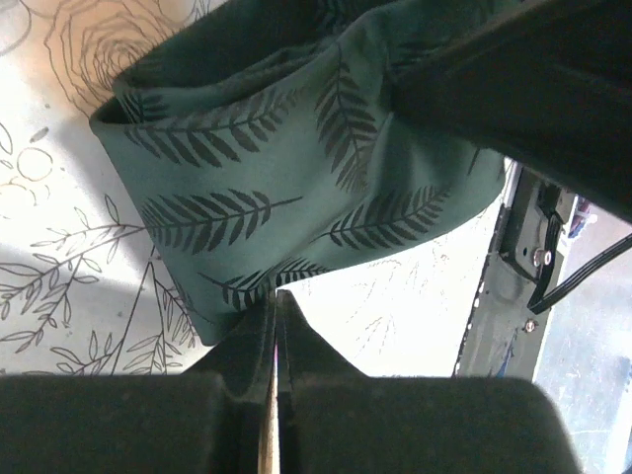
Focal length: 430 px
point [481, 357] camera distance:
11 inches
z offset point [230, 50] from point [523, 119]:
1 inch
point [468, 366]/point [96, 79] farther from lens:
Point [468, 366]
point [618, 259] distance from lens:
19 inches
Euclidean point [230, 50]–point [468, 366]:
9 inches
